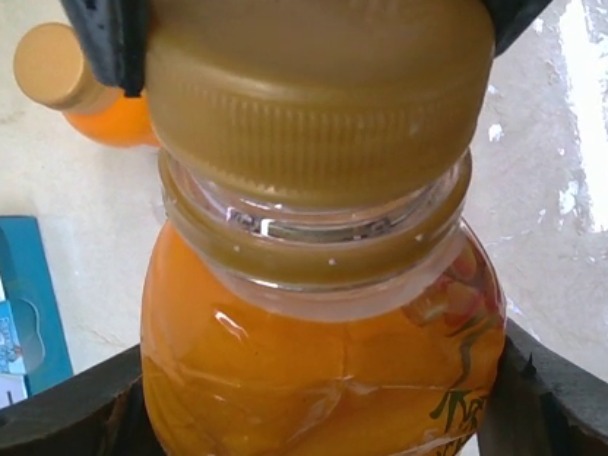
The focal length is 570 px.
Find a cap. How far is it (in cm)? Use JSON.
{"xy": [319, 63], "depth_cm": 5.5}
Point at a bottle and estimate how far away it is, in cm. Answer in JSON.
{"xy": [322, 301], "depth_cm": 7.2}
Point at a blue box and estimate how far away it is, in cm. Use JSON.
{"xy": [10, 355], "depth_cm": 35.4}
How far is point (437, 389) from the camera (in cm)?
8.9
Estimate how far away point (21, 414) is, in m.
0.076
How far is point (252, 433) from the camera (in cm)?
7.8
